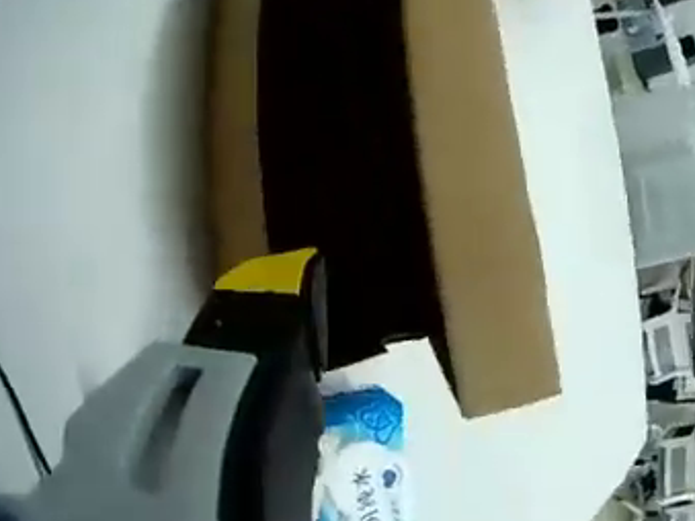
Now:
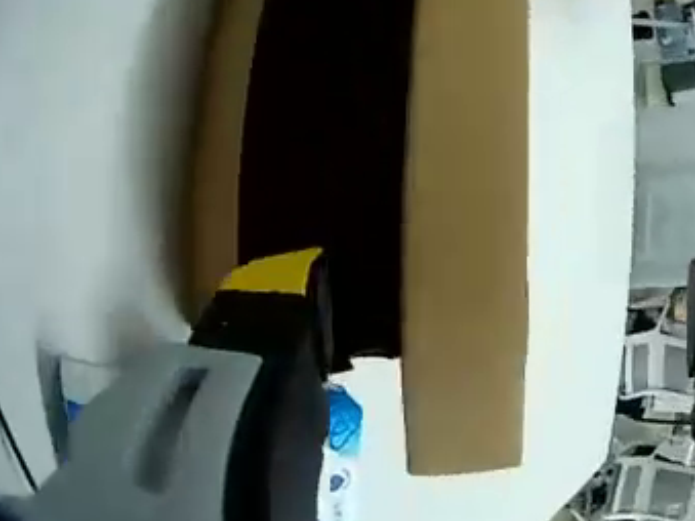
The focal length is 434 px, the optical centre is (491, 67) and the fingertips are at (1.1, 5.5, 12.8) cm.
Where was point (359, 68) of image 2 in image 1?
[351, 80]
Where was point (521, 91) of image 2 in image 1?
[504, 92]
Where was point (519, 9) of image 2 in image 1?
[489, 14]
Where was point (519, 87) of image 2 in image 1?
[502, 88]
